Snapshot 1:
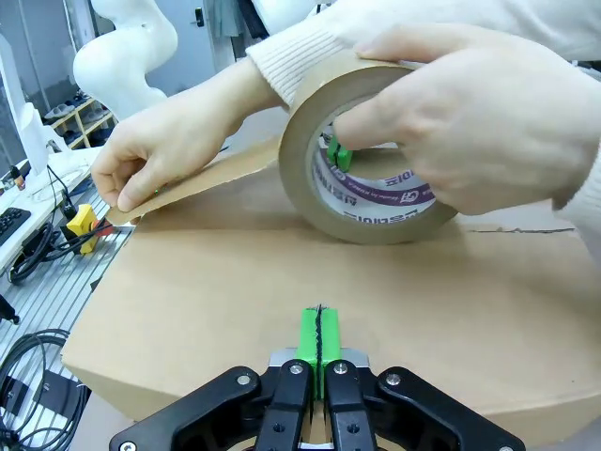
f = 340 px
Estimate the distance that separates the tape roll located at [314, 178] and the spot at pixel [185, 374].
128mm
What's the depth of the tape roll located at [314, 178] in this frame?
195mm
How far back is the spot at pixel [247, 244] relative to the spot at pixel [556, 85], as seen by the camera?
127mm
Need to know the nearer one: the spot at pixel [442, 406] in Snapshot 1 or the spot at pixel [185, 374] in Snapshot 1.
the spot at pixel [442, 406] in Snapshot 1
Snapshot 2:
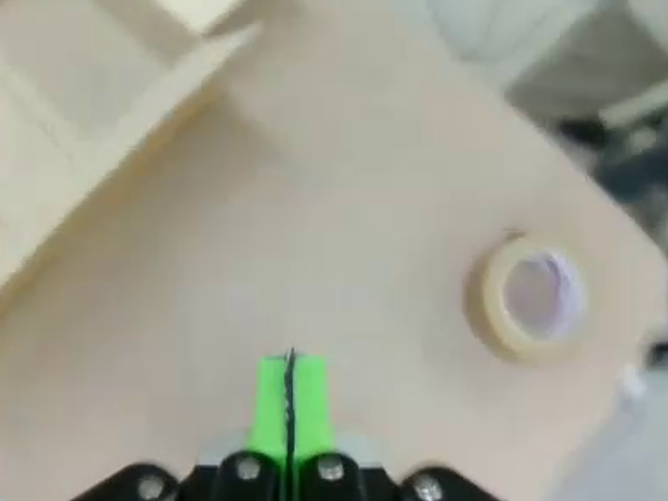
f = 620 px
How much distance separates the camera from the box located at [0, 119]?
526mm
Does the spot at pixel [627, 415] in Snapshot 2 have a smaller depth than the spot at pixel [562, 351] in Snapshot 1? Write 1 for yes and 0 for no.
0
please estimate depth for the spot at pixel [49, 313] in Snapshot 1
513mm
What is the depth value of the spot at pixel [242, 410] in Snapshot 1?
92mm
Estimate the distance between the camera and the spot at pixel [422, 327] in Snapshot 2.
544mm
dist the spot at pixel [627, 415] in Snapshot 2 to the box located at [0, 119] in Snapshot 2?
1560mm
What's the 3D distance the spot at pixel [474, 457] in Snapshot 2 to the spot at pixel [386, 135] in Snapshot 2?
301mm
